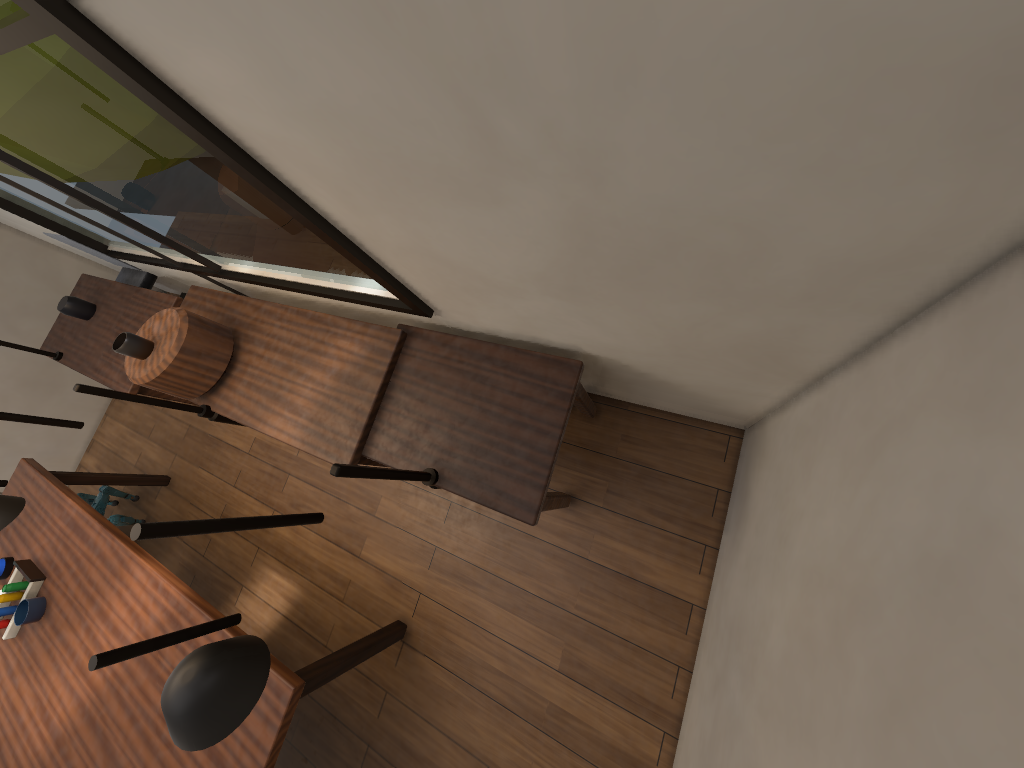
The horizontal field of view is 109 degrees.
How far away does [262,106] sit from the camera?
1.925ft

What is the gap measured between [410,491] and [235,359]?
1092 mm

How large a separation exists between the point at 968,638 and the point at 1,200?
3705mm

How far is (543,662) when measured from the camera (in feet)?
5.369

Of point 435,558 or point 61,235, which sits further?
point 61,235

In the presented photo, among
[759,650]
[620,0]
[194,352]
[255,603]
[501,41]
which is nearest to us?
[620,0]

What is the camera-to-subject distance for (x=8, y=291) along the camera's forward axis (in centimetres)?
275.0

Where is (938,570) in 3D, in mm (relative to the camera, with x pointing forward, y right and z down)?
(415, 480, 210)

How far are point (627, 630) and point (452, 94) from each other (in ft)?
6.144

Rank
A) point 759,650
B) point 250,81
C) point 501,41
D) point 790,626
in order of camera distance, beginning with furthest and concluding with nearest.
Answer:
point 759,650
point 790,626
point 250,81
point 501,41

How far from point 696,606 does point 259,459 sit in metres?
2.741

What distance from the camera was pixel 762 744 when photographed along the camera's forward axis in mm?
727

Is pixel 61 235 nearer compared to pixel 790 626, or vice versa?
pixel 790 626

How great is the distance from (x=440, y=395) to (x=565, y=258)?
0.787 meters

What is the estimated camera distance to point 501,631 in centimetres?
172.9

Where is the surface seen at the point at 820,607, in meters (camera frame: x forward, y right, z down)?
(0.641, 0.536, 0.389)

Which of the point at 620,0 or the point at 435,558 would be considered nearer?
the point at 620,0

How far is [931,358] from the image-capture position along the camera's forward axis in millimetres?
515

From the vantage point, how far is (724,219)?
511mm

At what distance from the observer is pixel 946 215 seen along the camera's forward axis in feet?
1.331

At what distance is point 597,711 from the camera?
152.2 centimetres

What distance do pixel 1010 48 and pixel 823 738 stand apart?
2.692 ft

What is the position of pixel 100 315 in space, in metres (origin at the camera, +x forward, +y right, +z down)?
(2.384, -2.661, -0.443)
